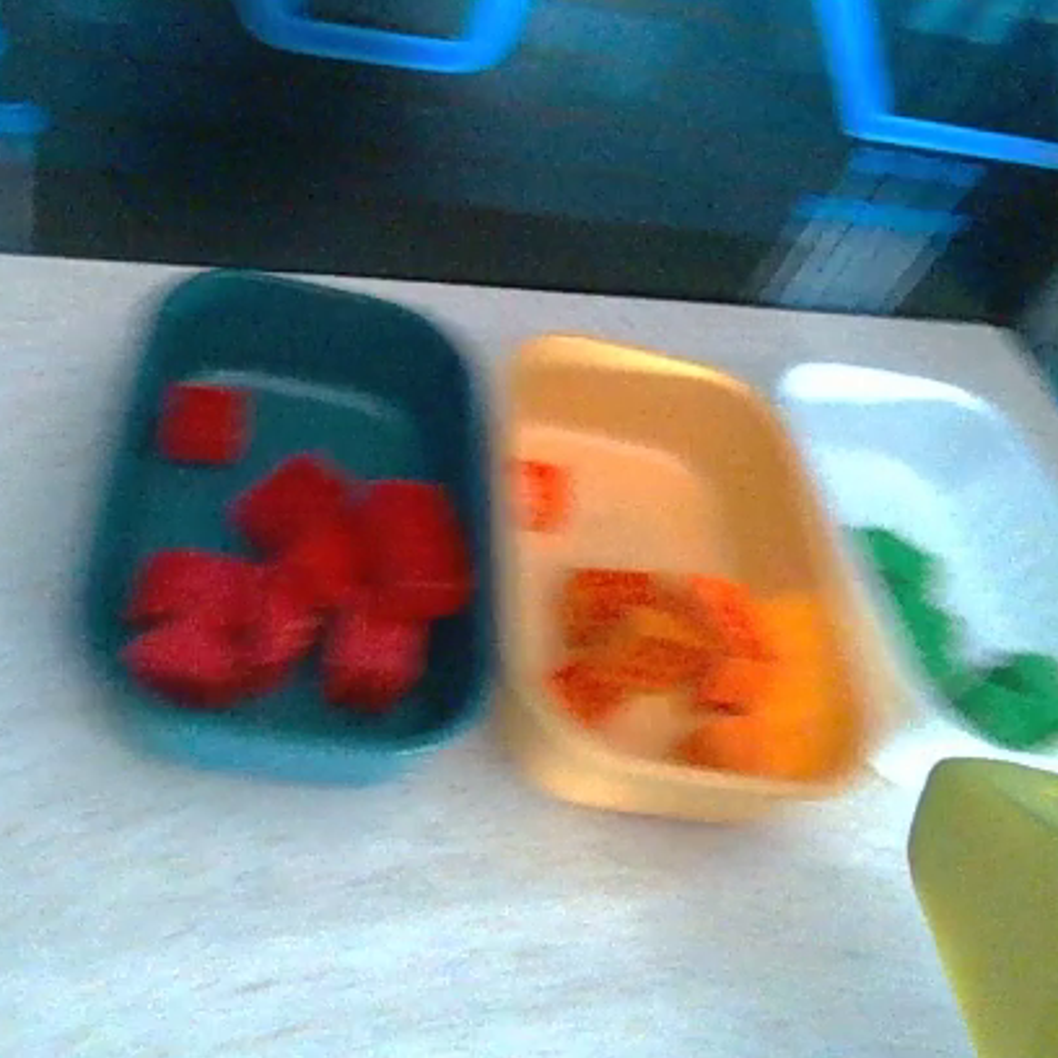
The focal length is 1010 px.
**Question:** Which way, left or right, should the white tray located at (911, 457) be pushed, as seen from the camera, to bring it to the middle of the picture?
Options: left | right
**Answer:** left

**Question:** Suppose a robot drags the white tray located at (911, 457) a little to the right. Relative to the image, is that away from the centre or toward the centre?
Options: away from the centre | toward the centre
**Answer:** away from the centre

